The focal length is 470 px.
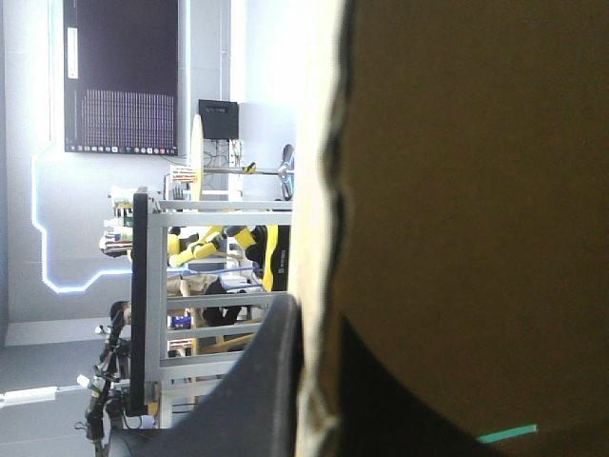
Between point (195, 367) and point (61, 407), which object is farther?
point (61, 407)

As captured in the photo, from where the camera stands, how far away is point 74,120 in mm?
5062

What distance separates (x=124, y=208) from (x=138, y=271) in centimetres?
91.7

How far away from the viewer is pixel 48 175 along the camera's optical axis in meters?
5.13

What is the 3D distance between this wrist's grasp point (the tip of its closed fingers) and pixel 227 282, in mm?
3443

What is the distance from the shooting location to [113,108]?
512.1 cm

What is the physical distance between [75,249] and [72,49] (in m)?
2.17

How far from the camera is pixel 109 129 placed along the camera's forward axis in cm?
515.6

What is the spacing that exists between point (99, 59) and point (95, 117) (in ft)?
2.00

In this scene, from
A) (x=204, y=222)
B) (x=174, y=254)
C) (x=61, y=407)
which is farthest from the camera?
(x=61, y=407)

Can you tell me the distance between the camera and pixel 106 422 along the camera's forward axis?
1.83 m

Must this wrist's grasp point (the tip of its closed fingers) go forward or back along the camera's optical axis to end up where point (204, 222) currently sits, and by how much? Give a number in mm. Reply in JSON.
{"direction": "forward", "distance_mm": 1435}

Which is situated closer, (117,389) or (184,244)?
(117,389)

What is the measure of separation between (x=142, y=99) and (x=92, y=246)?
5.720ft

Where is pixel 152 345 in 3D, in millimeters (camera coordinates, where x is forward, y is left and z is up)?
(1631, 510, -483)

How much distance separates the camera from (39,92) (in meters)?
4.98

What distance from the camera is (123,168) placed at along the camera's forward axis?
17.290 feet

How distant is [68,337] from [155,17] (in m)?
3.65

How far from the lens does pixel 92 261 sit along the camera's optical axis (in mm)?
5382

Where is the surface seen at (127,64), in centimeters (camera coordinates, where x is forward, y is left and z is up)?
(508.3, 186.3, 151.0)

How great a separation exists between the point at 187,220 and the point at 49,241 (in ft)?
14.56

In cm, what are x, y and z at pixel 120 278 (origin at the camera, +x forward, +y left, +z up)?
(548.4, 209.1, -85.3)

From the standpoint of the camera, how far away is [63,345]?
5.27 m

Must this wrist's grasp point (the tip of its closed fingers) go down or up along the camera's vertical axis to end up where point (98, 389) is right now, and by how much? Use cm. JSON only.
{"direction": "down", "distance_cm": 67.4}

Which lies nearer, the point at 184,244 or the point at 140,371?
the point at 140,371

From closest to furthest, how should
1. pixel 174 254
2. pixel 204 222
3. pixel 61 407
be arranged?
1. pixel 204 222
2. pixel 174 254
3. pixel 61 407

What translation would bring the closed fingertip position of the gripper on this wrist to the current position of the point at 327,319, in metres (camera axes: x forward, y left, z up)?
(-0.020, -0.004, 0.007)
